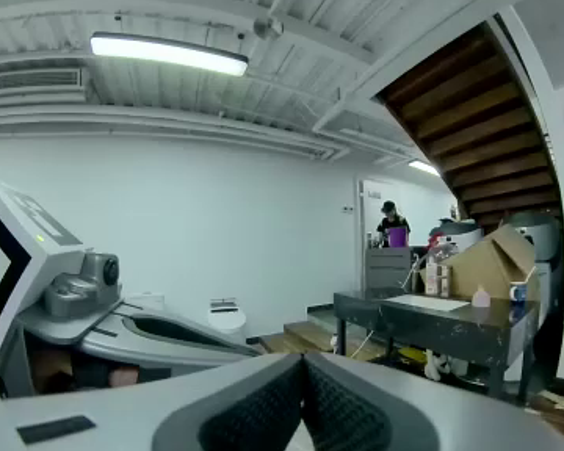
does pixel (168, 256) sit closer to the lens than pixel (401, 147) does Yes.
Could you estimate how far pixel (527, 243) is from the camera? Somewhere near 1.02 metres.
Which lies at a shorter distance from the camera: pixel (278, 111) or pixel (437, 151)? Pretty sure it's pixel (437, 151).
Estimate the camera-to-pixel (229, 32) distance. It's 1.70 metres away.
